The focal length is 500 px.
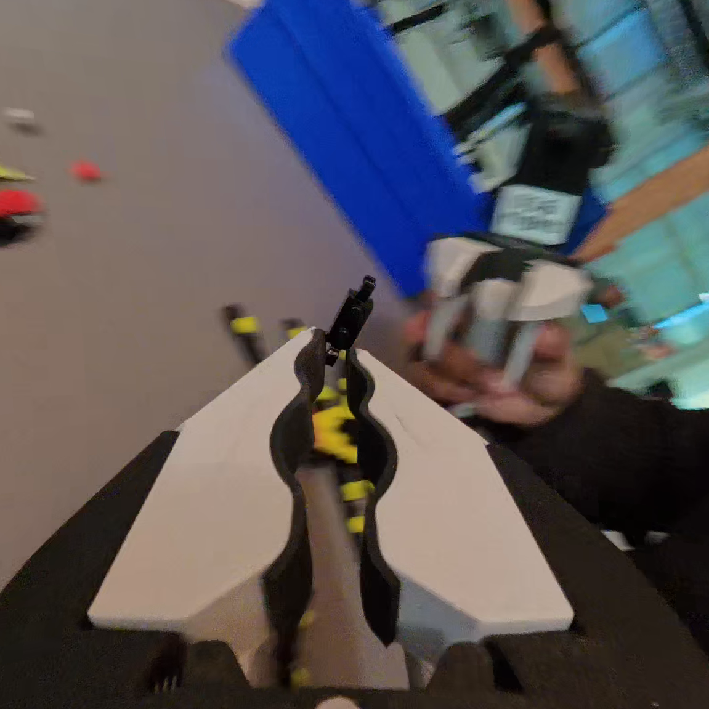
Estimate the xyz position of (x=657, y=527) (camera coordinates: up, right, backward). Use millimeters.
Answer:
(-149, 259, -420)

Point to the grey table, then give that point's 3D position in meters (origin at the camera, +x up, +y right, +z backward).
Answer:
[74,440], at (-0.028, -0.089, -0.153)

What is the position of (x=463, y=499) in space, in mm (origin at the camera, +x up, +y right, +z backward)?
(-24, 18, -81)

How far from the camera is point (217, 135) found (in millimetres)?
346

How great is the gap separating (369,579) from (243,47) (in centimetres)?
42.4

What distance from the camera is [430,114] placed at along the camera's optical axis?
24.14 inches

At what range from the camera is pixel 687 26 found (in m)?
4.85

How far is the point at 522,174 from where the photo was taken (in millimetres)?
306

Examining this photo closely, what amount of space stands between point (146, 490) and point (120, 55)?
0.991 feet

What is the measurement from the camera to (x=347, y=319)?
5.55 inches

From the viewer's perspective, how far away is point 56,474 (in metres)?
0.14

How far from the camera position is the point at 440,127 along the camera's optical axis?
62.0 cm

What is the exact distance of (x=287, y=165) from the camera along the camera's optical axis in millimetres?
428

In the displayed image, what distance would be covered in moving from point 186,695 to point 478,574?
40 mm
